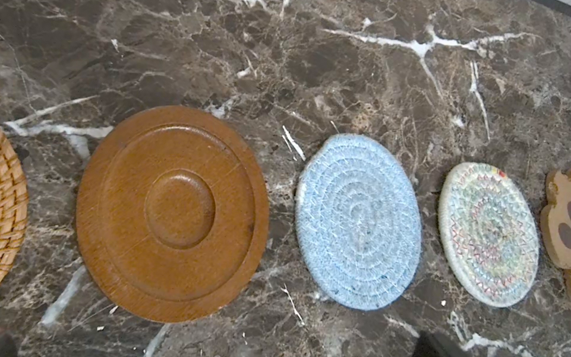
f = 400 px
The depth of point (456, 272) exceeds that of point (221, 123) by 9.6 centimeters.
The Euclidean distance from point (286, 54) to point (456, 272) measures 19.6 centimeters.
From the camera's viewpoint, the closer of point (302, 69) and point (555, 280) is point (302, 69).
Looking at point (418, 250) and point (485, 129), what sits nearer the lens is point (418, 250).
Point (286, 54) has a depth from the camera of 28.2 centimeters.
